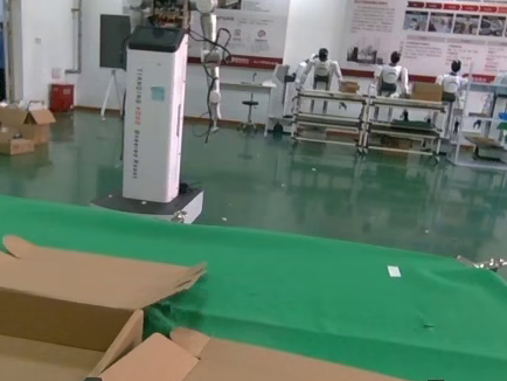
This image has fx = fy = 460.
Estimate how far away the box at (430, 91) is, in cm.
535.1
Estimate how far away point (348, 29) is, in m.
6.16
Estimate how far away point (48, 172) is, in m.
4.14
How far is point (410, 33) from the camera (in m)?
6.01
